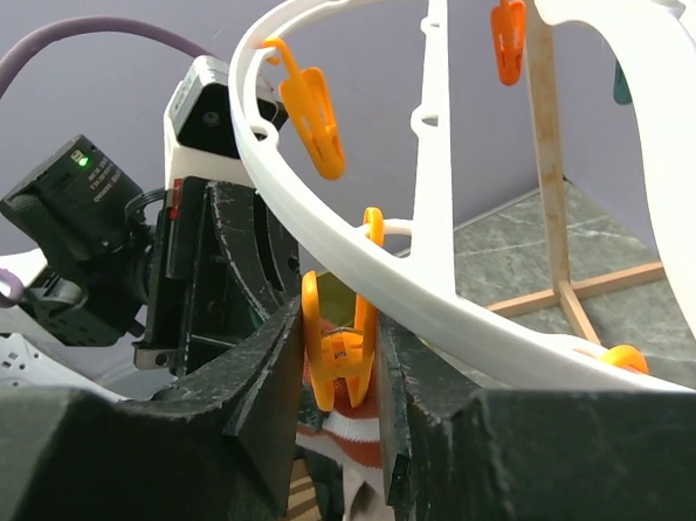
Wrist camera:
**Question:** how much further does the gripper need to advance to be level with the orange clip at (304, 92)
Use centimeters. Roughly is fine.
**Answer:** 10 cm.

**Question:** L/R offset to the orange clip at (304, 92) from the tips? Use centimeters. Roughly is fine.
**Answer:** Left: 2 cm.

